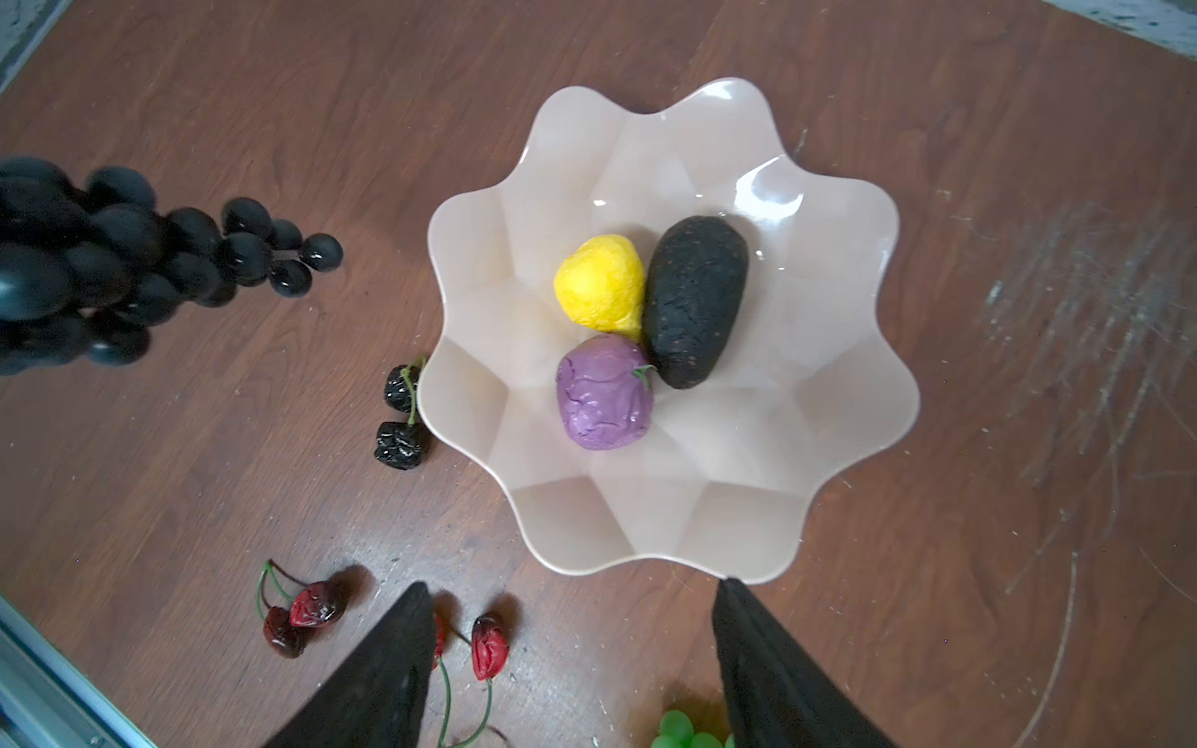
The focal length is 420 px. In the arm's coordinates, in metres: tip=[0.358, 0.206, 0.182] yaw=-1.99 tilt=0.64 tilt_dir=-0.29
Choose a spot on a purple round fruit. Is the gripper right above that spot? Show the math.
Purple round fruit: pixel (605, 393)
Spot straight below the gripper: (595, 510)
Gap right in the image ≈ 0.006 m
Gap up in the image ≈ 0.056 m
Image right, in the arm's axes = (cos(yaw), sin(yaw)) = (cos(-1.99), sin(-1.99)) = (-0.407, -0.913)
Image up, in the arm's axes = (-sin(yaw), cos(yaw)) = (0.913, -0.407)
Move = gap right · image right + gap up · image up = 0.006 · (-0.407, -0.913) + 0.056 · (0.913, -0.407) = (0.049, -0.028) m
Goal = tip + move = (0.358, 0.206) + (0.049, -0.028) = (0.407, 0.178) m
Length of the move = √(0.049² + (-0.028)²) = 0.056 m
Lined up (within 0.02 m)? 0.056 ≥ 0.02, so no
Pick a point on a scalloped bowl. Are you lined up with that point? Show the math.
Scalloped bowl: pixel (700, 497)
Spot straight below the gripper: (595, 510)
Gap right in the image ≈ 0.056 m
Gap up in the image ≈ 0.006 m
Image right, in the arm's axes = (cos(yaw), sin(yaw)) = (cos(-1.99), sin(-1.99)) = (-0.407, -0.913)
Image up, in the arm's axes = (-sin(yaw), cos(yaw)) = (0.913, -0.407)
Move = gap right · image right + gap up · image up = 0.056 · (-0.407, -0.913) + 0.006 · (0.913, -0.407) = (-0.017, -0.054) m
Goal = tip + move = (0.358, 0.206) + (-0.017, -0.054) = (0.341, 0.152) m
Length of the move = √((-0.017)² + (-0.054)²) = 0.057 m
Lined up (within 0.02 m)? 0.057 ≥ 0.02, so no
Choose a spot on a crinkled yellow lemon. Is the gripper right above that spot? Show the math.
Crinkled yellow lemon: pixel (600, 273)
Spot straight below the gripper: (595, 510)
Gap right in the image ≈ 0.004 m
Gap up in the image ≈ 0.118 m
Image right, in the arm's axes = (cos(yaw), sin(yaw)) = (cos(-1.99), sin(-1.99)) = (-0.407, -0.913)
Image up, in the arm's axes = (-sin(yaw), cos(yaw)) = (0.913, -0.407)
Move = gap right · image right + gap up · image up = 0.004 · (-0.407, -0.913) + 0.118 · (0.913, -0.407) = (0.106, -0.052) m
Goal = tip + move = (0.358, 0.206) + (0.106, -0.052) = (0.464, 0.154) m
Length of the move = √(0.106² + (-0.052)²) = 0.118 m
Lined up (within 0.02 m)? 0.118 ≥ 0.02, so no
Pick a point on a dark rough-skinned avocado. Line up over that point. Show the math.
Dark rough-skinned avocado: pixel (700, 258)
Spot straight below the gripper: (595, 510)
Gap right in the image ≈ 0.056 m
Gap up in the image ≈ 0.121 m
Image right, in the arm's axes = (cos(yaw), sin(yaw)) = (cos(-1.99), sin(-1.99)) = (-0.407, -0.913)
Image up, in the arm's axes = (-sin(yaw), cos(yaw)) = (0.913, -0.407)
Move = gap right · image right + gap up · image up = 0.056 · (-0.407, -0.913) + 0.121 · (0.913, -0.407) = (0.088, -0.100) m
Goal = tip + move = (0.358, 0.206) + (0.088, -0.100) = (0.446, 0.106) m
Length of the move = √(0.088² + (-0.100)²) = 0.133 m
Already lined up (within 0.02 m)? 0.133 ≥ 0.02, so no
